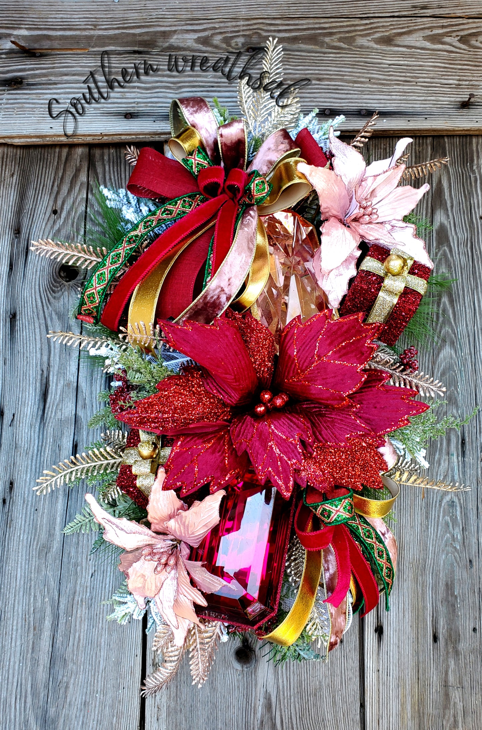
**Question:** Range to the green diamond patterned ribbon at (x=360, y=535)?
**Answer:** Approximately 0.673 meters.

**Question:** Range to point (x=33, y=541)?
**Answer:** Approximately 0.901 meters.

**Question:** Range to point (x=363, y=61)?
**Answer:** Approximately 0.888 meters.

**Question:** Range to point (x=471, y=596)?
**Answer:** Approximately 0.907 meters.

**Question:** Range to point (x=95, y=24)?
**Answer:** Approximately 0.892 meters.

